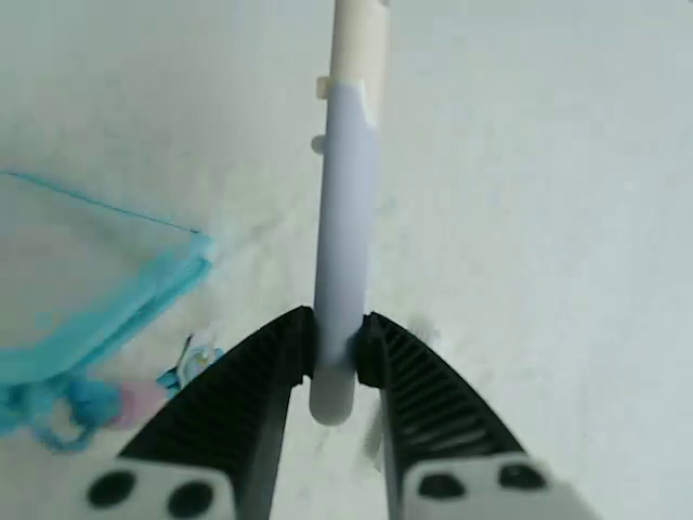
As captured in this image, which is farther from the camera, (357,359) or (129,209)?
(129,209)

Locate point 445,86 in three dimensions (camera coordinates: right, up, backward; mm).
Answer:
(58, 114, -320)

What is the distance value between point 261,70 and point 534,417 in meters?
0.272

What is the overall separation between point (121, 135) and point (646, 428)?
0.365 metres

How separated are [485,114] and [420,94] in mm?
44

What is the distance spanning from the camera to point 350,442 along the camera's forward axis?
11.05 inches

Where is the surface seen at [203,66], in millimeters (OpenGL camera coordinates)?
(-97, 122, -308)

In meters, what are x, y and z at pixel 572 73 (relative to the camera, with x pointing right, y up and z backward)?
(0.145, 0.126, -0.330)

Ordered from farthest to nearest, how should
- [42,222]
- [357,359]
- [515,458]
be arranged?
1. [42,222]
2. [357,359]
3. [515,458]

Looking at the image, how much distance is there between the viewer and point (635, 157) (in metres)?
0.325

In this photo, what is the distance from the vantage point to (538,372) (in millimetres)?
297

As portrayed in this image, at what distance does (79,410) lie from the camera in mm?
268

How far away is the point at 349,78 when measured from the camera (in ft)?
0.375

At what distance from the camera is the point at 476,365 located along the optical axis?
0.294 metres

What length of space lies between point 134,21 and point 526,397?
336 mm

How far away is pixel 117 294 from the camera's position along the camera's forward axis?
0.914ft

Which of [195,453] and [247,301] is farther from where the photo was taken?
[247,301]

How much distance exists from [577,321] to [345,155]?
241mm

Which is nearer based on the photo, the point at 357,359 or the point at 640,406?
the point at 357,359

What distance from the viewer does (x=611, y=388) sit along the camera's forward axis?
0.299 metres

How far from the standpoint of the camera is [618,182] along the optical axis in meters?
0.321

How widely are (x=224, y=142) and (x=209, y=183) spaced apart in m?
0.028

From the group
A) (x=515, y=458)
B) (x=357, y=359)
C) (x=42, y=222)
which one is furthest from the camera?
(x=42, y=222)
